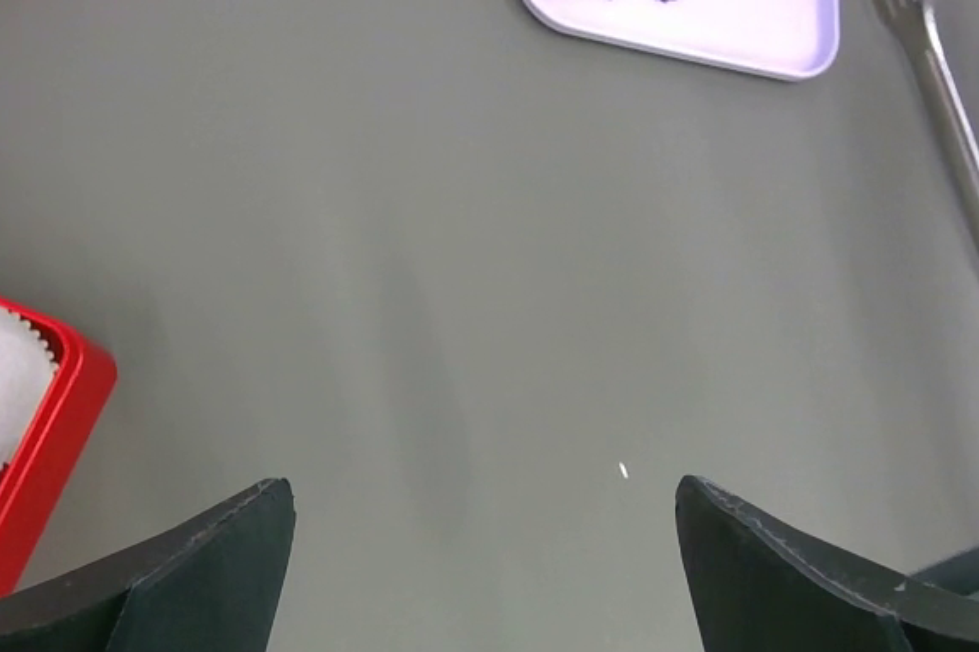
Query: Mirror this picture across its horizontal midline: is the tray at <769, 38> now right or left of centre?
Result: Right.
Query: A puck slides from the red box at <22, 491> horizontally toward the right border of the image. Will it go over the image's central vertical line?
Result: Yes.
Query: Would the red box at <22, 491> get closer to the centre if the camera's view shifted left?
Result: Yes.
